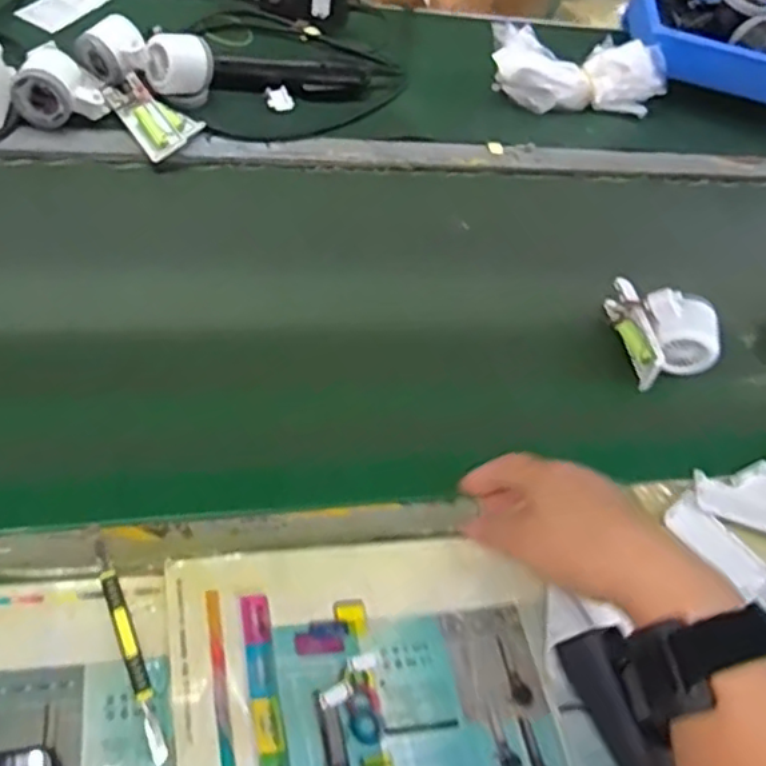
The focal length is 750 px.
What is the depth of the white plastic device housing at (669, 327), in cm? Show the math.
Edges: (608, 323), (719, 323)
Physical size ≈ 10.2 cm
Size in the image = 719 - 608 = 111 px
Distance from the camera = focal length · physical size / size in the image = 750 · 10.2 / 111 = 68.9 cm
